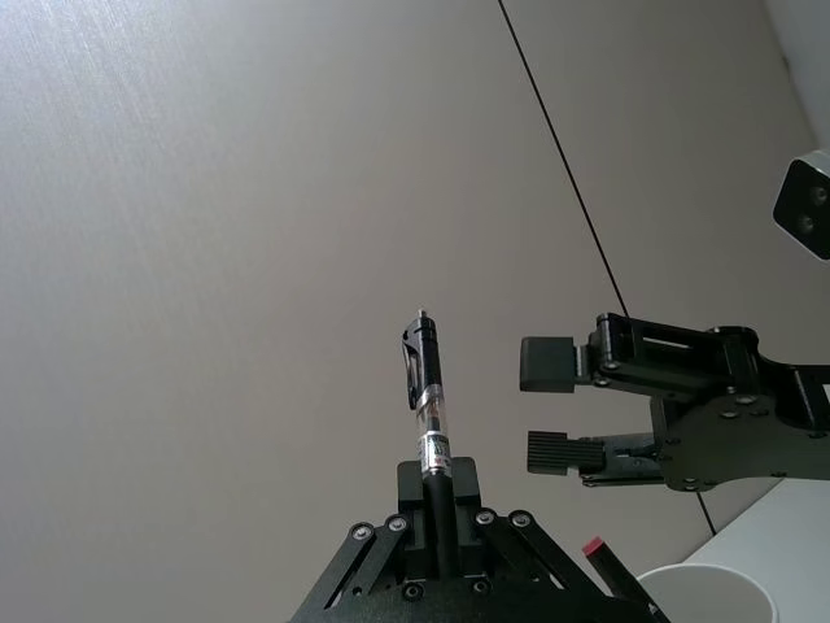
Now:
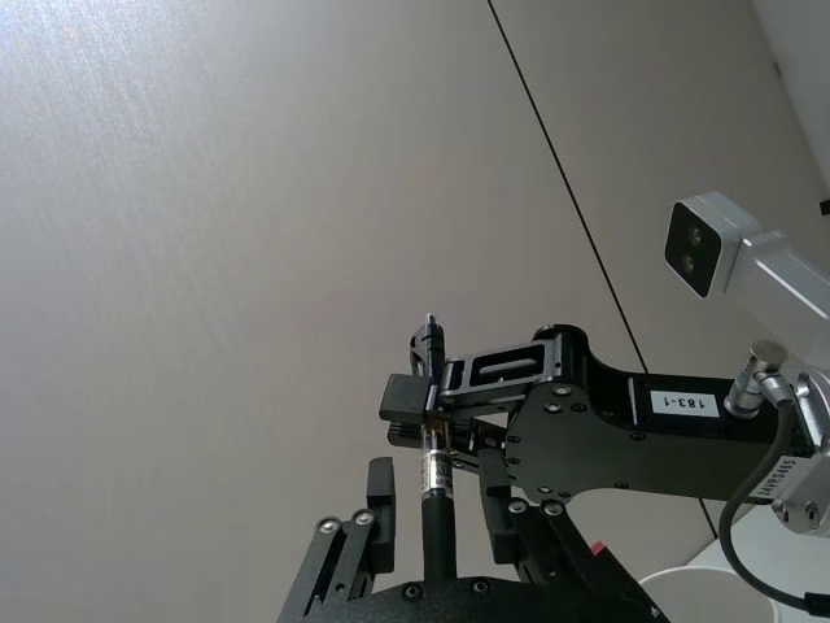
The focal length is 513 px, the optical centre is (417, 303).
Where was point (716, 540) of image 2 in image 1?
[714, 537]
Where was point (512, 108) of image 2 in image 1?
[517, 100]
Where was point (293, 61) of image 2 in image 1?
[296, 49]
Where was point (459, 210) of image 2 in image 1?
[462, 203]
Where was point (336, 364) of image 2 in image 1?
[336, 356]
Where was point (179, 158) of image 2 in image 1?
[180, 146]
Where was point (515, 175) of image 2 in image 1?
[519, 168]
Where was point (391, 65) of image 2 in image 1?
[394, 54]
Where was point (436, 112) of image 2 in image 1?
[440, 102]
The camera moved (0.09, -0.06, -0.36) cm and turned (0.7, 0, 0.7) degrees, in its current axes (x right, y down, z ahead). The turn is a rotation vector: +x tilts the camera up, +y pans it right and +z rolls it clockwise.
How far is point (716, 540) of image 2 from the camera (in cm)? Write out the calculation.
In image 1: (714, 537)
Lens distortion: small
Without the rotation = (714, 537) rotated by (-0.7, 0, -0.7) degrees = (719, 541)
Parallax in x = 719 − 716 = 3 px, too small to triangulate
Depth ≈ 51.8 cm
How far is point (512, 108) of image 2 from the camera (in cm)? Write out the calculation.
In image 1: (517, 100)
Lens distortion: small
Without the rotation = (517, 100) rotated by (-0.7, 0, -0.7) degrees = (514, 106)
Parallax in x = 514 − 512 = 2 px, too small to triangulate
Depth ≈ 53.2 cm
